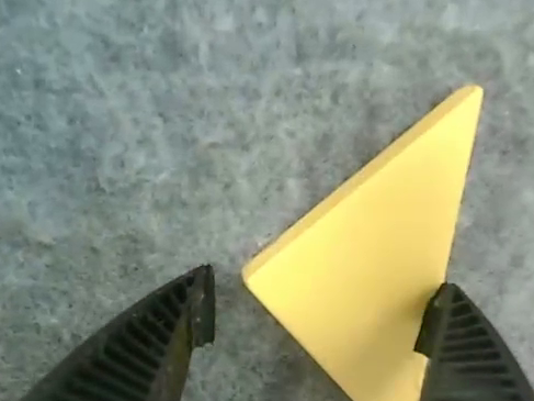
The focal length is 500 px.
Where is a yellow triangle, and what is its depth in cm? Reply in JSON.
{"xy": [348, 280], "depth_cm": 13.8}
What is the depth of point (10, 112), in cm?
12.1
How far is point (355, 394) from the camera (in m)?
0.15
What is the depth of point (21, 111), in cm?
12.1
